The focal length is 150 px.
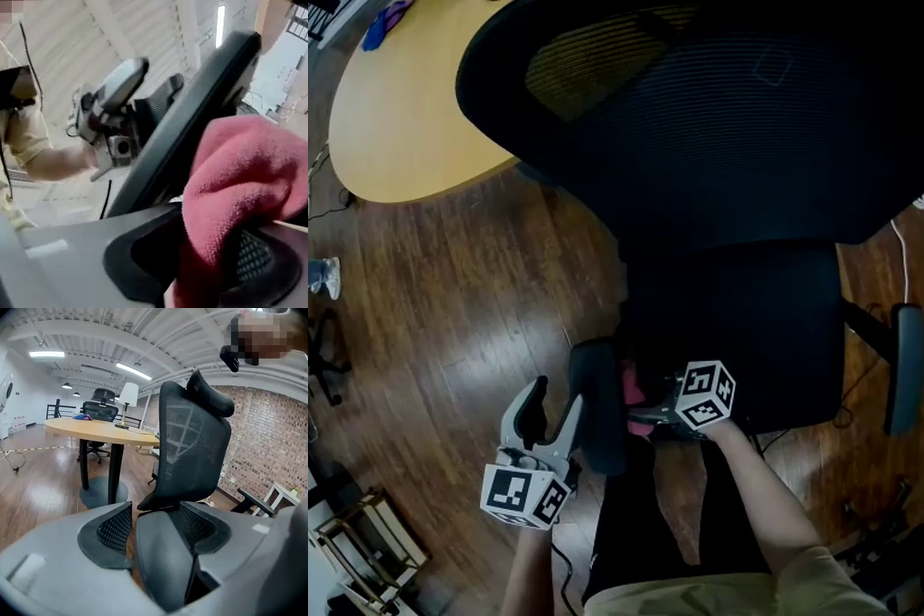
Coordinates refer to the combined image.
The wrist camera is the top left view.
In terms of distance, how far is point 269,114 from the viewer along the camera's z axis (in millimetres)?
2717

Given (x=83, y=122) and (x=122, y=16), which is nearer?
(x=83, y=122)

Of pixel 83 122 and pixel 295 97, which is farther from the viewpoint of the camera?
pixel 295 97

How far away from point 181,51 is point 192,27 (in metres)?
0.85

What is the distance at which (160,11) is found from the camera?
2.04 m

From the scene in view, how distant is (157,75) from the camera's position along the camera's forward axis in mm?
3285

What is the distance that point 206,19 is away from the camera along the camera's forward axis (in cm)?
280.9

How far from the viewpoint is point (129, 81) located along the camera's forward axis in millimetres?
135

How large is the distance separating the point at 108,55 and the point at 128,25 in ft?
1.97

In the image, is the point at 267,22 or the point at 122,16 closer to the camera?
the point at 267,22

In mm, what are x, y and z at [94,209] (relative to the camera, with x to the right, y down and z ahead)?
(-1627, 1477, 4081)

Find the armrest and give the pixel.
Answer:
(184, 115)

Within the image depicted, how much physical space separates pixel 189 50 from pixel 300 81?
9.300 feet

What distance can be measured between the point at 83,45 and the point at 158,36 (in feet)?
4.92

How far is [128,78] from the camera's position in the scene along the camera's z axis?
0.13m

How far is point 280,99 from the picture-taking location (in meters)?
2.66

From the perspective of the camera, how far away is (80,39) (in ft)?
5.70

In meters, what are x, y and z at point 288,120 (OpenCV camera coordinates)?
(2.121, -0.484, 1.693)
